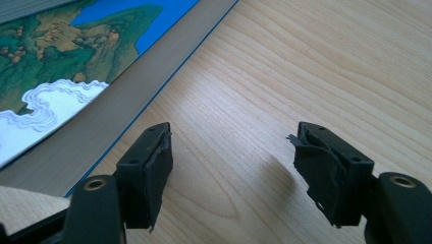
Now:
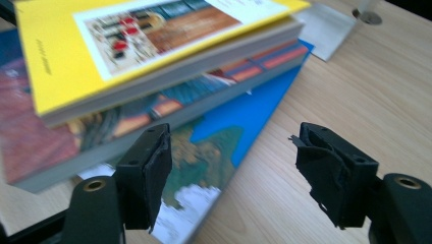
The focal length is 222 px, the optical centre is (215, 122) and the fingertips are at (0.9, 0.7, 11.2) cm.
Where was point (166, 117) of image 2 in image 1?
out of view
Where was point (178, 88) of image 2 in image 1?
out of view
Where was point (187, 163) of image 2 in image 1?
[59, 51]
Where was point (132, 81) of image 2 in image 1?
out of view
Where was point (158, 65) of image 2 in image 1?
out of view
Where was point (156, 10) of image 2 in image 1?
out of view
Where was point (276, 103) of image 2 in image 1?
out of view
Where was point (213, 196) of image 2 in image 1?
[93, 93]
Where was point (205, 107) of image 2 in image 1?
out of view
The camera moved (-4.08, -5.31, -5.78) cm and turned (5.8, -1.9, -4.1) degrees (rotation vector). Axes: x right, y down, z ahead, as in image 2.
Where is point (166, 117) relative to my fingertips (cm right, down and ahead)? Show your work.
Same point in image 1: out of view, so can't triangulate
Depth: about 15.6 cm
Right of the camera = (x - centre x) * depth / focal length = (166 - 215) * 15.6 / 222 = -3.4 cm
Down from the camera = (y - centre y) * depth / focal length = (117 - 122) * 15.6 / 222 = -0.4 cm
Offset = (right, down, depth) - fingertips = (-3.4, -0.4, 15.6) - (0.9, 0.7, 11.2) = (-4.3, -1.1, 4.4) cm
Between the fingers? no
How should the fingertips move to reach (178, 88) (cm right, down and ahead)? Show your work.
Same point in image 1: out of view, so can't triangulate
Depth: about 16.7 cm
Right of the camera = (x - centre x) * depth / focal length = (178 - 215) * 16.7 / 222 = -2.8 cm
Down from the camera = (y - centre y) * depth / focal length = (88 - 122) * 16.7 / 222 = -2.6 cm
Offset = (right, down, depth) - fingertips = (-2.8, -2.6, 16.7) - (0.9, 0.7, 11.2) = (-3.7, -3.3, 5.5) cm
Between the fingers? no
